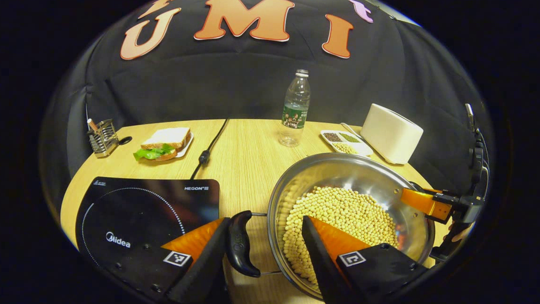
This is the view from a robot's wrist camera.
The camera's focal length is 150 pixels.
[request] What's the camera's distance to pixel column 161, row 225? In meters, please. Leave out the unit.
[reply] 0.124
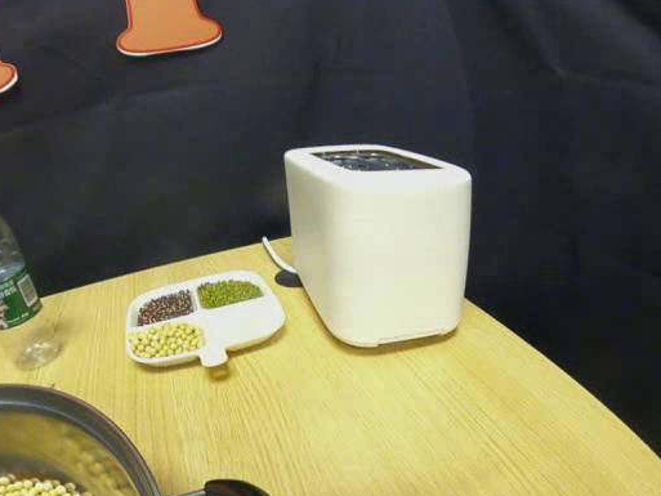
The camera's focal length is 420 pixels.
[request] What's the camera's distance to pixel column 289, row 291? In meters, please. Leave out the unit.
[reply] 0.433
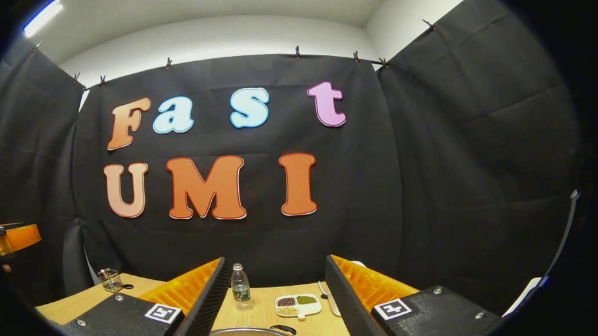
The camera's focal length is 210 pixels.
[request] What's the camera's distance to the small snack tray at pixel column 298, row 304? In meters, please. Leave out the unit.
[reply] 0.548
